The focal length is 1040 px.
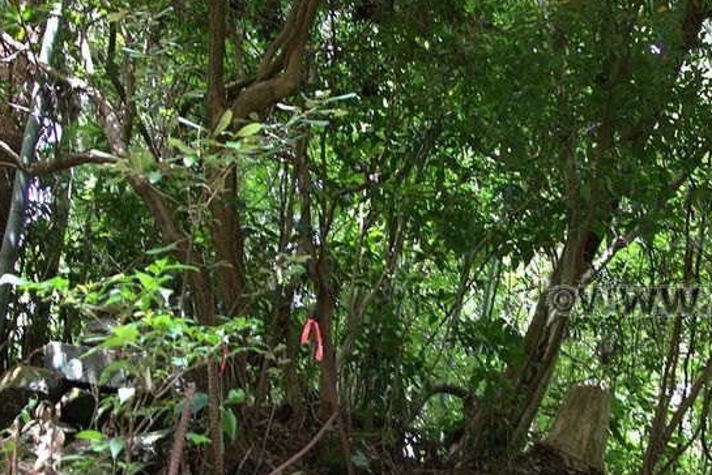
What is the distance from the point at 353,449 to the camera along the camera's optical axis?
4.44 meters

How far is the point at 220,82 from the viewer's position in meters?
4.00

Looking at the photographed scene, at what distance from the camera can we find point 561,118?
455cm

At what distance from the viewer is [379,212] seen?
4.47m

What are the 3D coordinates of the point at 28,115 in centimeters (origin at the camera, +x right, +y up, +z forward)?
(-142, 53, 468)

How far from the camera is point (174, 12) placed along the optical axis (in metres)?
4.57

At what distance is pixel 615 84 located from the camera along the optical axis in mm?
4476

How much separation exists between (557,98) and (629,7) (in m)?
0.50

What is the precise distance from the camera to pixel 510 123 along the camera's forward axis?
4.61 metres

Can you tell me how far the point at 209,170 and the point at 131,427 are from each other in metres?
1.14

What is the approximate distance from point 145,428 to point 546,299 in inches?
92.7

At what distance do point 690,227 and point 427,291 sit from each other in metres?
1.30

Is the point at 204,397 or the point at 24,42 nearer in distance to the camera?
the point at 204,397

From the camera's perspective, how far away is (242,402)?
3762mm

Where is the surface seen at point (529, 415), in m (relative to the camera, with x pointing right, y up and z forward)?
(0.82, -0.84, 4.81)

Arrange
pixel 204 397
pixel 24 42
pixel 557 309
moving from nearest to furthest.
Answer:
pixel 204 397 < pixel 24 42 < pixel 557 309

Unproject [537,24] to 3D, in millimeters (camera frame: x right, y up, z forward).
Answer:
(816, 956, 4664)

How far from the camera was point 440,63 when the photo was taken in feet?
15.3

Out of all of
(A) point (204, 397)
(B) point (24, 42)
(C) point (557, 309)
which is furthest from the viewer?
(C) point (557, 309)

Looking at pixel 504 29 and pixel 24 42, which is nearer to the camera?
pixel 24 42

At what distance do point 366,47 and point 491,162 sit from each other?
85cm

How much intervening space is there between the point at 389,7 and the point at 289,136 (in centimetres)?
144
